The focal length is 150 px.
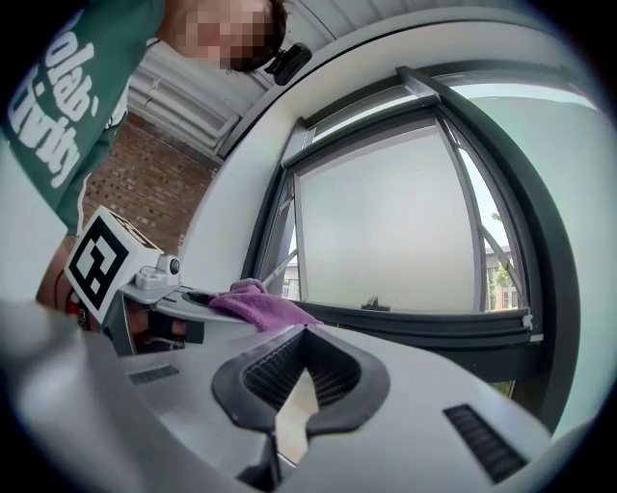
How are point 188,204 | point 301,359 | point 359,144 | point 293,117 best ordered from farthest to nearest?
point 188,204 → point 293,117 → point 359,144 → point 301,359

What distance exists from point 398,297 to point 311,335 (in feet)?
1.524

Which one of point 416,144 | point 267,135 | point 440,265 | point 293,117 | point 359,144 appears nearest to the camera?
point 440,265

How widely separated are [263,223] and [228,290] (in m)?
0.331

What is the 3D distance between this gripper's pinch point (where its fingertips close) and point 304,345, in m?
0.019

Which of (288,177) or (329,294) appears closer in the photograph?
(329,294)

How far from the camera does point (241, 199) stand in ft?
2.013

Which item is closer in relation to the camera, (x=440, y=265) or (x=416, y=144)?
(x=440, y=265)

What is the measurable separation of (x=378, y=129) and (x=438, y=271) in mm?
598

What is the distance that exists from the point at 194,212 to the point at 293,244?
1.287 m

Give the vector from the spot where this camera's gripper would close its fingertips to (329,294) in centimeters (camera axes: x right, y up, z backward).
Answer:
(9.2, -13.1, -50.5)

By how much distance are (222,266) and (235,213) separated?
236mm

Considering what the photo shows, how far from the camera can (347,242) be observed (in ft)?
1.968

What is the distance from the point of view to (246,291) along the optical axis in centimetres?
13.8

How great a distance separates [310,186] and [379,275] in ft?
2.028

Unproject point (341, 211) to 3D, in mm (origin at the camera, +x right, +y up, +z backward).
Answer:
(147, 183, -644)

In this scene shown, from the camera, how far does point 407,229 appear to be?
45.0 centimetres

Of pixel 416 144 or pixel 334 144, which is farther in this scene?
pixel 334 144

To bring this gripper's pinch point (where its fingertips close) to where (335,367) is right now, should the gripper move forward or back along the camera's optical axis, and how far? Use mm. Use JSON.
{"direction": "back", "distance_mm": 36}

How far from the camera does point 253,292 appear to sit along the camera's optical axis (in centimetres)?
13.8

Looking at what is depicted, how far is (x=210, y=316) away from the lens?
96 millimetres

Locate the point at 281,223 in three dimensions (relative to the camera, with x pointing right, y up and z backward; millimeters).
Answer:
(-138, 138, -717)

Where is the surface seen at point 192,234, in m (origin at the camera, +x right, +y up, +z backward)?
(-0.428, 0.062, -0.449)

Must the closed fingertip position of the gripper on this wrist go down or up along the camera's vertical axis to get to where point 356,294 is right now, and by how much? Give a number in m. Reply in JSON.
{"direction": "down", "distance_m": 0.112}

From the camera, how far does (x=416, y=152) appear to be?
44.6cm

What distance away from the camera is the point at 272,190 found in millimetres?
708

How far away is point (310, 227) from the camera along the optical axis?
749mm
